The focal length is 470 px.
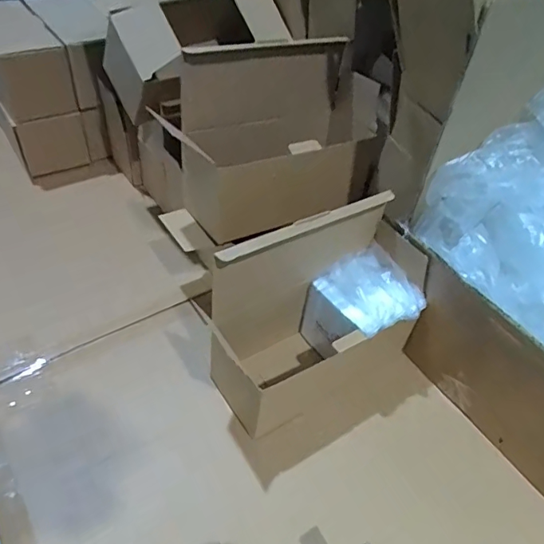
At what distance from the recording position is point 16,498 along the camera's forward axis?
41.6 cm

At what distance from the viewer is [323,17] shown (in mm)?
580

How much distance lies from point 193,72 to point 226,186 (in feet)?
0.40

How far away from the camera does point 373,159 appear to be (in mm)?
587

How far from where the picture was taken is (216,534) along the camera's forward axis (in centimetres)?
41.5

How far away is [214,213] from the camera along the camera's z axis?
1.784ft

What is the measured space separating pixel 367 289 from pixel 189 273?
0.26 m

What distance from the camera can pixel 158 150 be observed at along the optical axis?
2.155 ft

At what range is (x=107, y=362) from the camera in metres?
0.53

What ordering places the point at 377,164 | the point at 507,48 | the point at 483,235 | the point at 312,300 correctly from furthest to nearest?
the point at 377,164
the point at 312,300
the point at 483,235
the point at 507,48

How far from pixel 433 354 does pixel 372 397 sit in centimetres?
8.4

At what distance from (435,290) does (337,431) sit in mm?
185

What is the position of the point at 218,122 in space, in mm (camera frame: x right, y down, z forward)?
(-64, -179, 562)

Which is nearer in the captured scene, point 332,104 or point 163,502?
point 163,502

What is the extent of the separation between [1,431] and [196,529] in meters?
0.21

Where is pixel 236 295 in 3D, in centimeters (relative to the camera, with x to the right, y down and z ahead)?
(-3.4, 2.3, 45.5)

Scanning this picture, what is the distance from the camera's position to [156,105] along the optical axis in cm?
59.2

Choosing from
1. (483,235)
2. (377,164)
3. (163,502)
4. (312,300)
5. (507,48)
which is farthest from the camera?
(377,164)

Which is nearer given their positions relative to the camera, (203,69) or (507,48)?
(507,48)

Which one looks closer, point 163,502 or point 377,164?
point 163,502

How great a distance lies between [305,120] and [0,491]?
0.53 metres

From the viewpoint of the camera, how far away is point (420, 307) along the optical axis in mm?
494

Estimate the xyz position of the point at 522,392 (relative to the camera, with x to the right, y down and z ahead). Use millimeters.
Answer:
(241, 116, 452)
